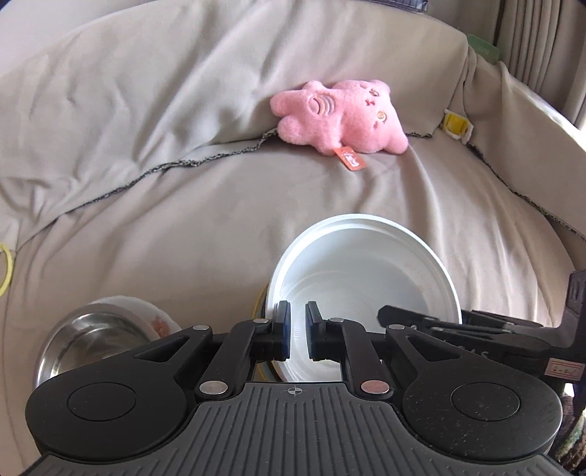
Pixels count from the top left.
Operator: I'm trying to tell which is farther from the camera, the spot at pixel column 445, row 85 or the spot at pixel column 207, row 14. Answer in a sentence.
Robot: The spot at pixel column 445, row 85 is the more distant one.
Operator: Point to a pink plush toy, then give the depth in inches.
Robot: column 344, row 117, 16 inches
Operator: Can you see the white bowl? True or false?
Robot: true
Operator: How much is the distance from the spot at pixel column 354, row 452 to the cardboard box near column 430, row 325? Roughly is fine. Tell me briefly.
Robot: I don't see any cardboard box in this image.
Operator: Depth estimate for the spot at pixel column 388, row 15, please. Roughly is fine. Tell me briefly.
Robot: It's 15 inches away.
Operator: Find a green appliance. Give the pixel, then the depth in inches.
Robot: I can't answer that: there isn't a green appliance in the photo.
